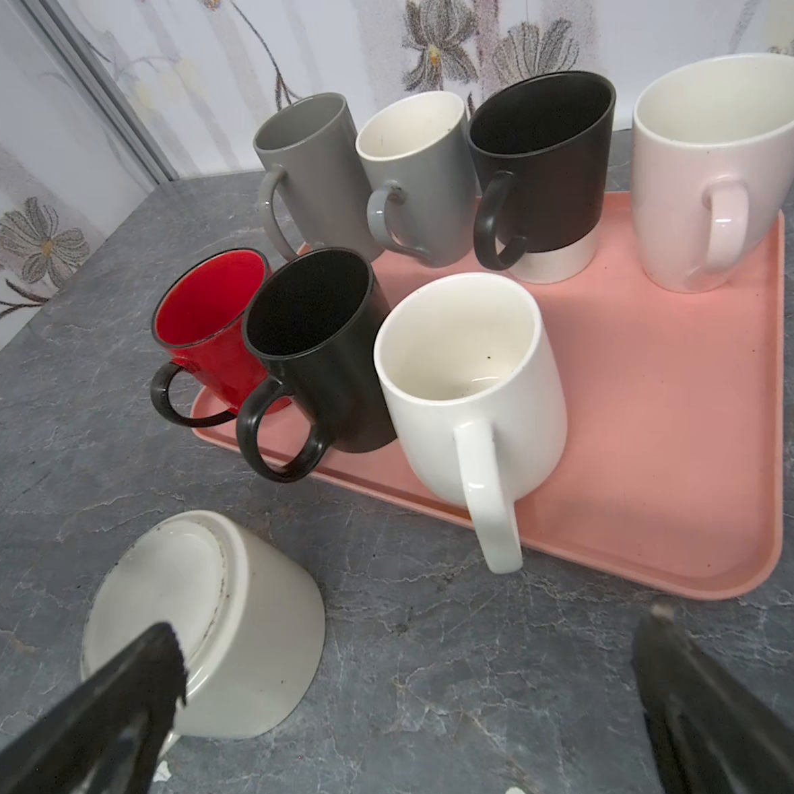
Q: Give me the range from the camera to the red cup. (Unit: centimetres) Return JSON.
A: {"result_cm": 34.3}
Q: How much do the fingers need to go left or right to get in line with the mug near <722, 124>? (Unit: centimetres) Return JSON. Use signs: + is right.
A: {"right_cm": 18.2}
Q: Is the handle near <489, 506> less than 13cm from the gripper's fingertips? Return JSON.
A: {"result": true}
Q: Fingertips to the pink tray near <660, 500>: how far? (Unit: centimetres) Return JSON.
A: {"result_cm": 18.8}
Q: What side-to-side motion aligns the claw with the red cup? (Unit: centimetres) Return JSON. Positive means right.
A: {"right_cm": -15.0}
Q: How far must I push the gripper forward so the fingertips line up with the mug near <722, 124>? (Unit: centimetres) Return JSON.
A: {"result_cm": 22.9}
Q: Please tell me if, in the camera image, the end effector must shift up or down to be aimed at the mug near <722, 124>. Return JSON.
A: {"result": "up"}
